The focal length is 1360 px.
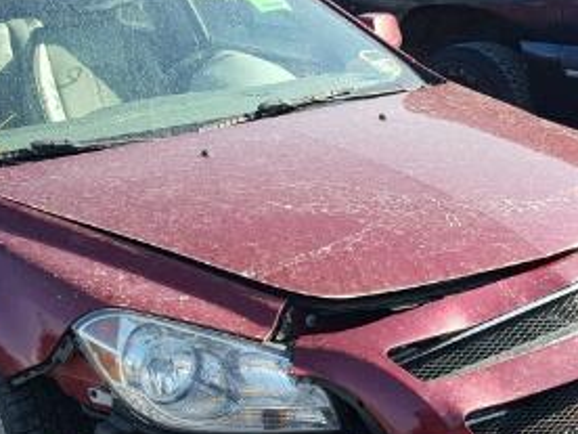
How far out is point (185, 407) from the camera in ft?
8.95

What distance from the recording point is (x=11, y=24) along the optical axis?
399 centimetres

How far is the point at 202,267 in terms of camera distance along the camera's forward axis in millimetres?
2927

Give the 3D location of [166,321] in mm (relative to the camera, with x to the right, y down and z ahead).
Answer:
(-252, 215, 2791)

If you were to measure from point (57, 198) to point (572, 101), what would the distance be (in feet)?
11.1

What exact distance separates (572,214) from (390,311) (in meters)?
0.63

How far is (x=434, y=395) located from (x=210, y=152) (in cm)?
117

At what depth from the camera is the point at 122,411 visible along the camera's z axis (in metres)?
2.77

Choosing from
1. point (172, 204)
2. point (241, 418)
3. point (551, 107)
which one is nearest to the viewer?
point (241, 418)

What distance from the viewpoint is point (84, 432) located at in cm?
316

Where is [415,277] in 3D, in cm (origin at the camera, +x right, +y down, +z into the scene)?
(27, 13, 288)

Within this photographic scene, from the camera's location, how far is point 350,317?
2.84 m

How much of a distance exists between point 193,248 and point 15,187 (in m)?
0.63

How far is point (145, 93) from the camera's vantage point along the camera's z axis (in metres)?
3.97

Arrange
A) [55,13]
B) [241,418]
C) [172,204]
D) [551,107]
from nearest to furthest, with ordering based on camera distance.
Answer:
[241,418] → [172,204] → [55,13] → [551,107]

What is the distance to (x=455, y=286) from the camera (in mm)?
2909

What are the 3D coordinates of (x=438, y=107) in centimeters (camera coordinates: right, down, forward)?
(44, -32, 411)

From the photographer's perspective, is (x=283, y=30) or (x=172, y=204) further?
(x=283, y=30)

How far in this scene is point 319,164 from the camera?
11.5 ft

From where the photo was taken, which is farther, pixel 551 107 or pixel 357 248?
pixel 551 107

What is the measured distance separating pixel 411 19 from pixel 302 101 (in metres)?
2.83

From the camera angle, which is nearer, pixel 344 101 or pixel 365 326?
pixel 365 326

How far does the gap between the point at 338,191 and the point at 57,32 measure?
118 centimetres
